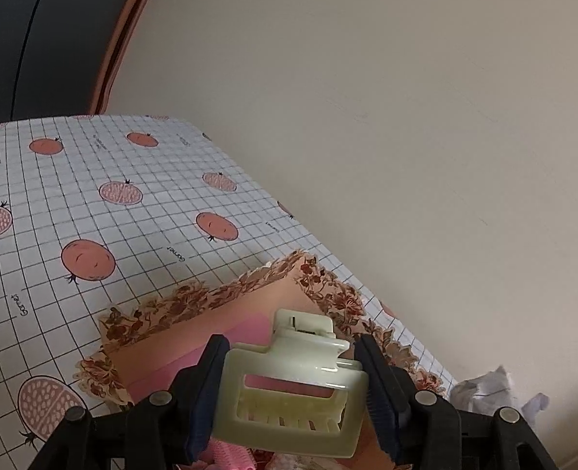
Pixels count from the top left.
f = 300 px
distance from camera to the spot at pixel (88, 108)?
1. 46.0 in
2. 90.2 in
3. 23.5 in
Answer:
1.
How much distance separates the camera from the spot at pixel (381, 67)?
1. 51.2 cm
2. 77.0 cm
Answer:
1.
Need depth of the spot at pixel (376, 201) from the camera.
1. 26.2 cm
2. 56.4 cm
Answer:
2.
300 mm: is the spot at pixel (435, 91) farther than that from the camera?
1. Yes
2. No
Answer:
1.
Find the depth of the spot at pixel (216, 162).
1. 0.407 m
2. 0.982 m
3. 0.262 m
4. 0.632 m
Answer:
4.
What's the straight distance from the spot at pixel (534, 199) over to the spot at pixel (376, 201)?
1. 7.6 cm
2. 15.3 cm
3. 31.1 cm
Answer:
3.
